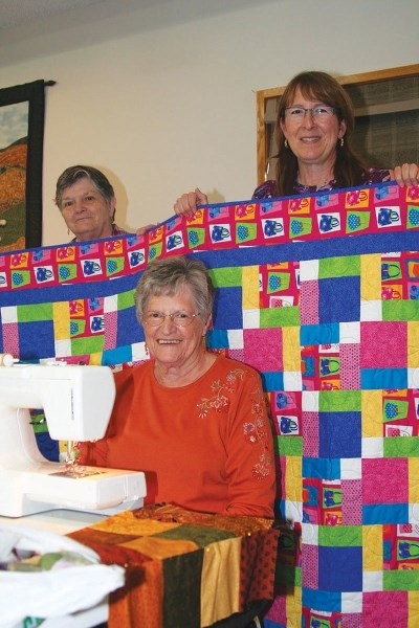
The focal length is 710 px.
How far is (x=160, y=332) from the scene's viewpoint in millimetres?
1935

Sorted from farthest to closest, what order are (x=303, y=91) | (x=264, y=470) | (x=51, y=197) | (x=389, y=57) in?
(x=51, y=197) → (x=389, y=57) → (x=303, y=91) → (x=264, y=470)

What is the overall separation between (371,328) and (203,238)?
0.59 metres

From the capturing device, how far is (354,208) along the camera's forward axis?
198cm

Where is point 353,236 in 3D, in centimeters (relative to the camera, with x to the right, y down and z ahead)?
(40, -22, 197)

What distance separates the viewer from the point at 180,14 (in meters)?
3.90

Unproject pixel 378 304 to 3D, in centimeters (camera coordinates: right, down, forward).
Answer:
(46, -3, 193)

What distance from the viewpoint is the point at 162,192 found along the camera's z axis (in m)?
3.97

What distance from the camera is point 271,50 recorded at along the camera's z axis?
362cm

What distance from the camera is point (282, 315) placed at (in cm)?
205

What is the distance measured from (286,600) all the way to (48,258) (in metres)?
1.36

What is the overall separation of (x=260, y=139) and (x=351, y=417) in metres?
2.05

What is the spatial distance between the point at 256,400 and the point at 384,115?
2093 millimetres

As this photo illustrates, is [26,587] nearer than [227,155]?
Yes

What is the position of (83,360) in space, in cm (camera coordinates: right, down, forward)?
(-43, 16, 243)

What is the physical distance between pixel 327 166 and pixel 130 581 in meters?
1.56

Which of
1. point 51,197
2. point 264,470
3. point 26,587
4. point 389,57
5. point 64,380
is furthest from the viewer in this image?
point 51,197

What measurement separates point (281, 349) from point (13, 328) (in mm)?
1025

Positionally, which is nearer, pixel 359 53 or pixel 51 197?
pixel 359 53

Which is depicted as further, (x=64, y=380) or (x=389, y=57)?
(x=389, y=57)

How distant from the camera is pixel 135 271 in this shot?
234cm

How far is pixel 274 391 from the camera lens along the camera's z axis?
2.05m

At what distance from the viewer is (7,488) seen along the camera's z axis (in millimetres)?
1514
